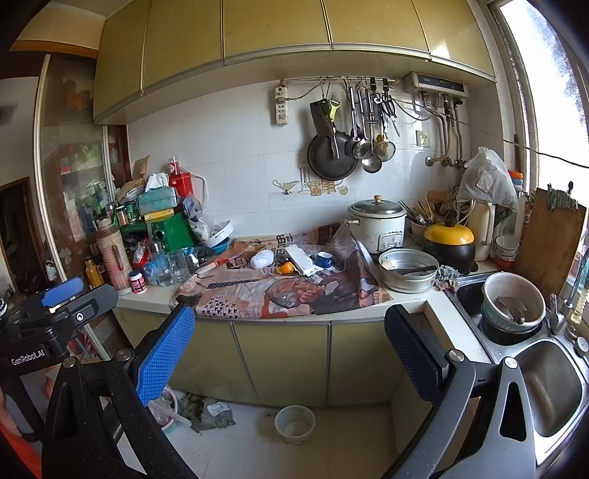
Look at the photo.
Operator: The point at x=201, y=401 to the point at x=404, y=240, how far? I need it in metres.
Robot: approx. 1.335 metres
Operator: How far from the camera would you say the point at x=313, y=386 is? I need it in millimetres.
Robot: approx. 831 millimetres
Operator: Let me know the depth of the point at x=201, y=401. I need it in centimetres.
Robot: approx. 94.9 centimetres
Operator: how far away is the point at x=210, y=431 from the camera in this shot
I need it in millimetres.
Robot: approx. 828 millimetres
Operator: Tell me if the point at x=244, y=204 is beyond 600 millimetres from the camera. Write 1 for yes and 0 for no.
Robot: 1
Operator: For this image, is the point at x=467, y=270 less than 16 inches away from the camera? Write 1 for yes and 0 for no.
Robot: 0
